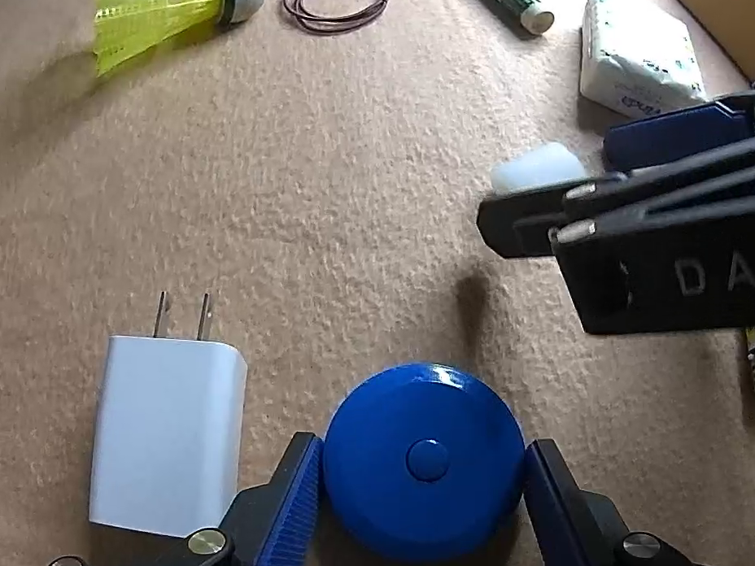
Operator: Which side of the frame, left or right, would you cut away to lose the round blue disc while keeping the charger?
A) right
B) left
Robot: A
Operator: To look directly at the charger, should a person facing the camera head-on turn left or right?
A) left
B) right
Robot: B
